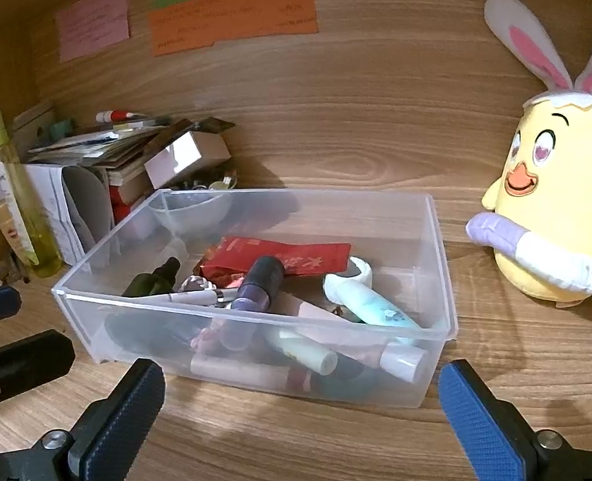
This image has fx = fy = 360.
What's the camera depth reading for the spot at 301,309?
about 25.5 centimetres

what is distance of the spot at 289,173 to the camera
about 41.8 centimetres

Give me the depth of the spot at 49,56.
about 41.0 centimetres

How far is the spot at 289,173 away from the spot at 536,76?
about 29.7 centimetres

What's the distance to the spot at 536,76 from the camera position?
about 27.4 centimetres

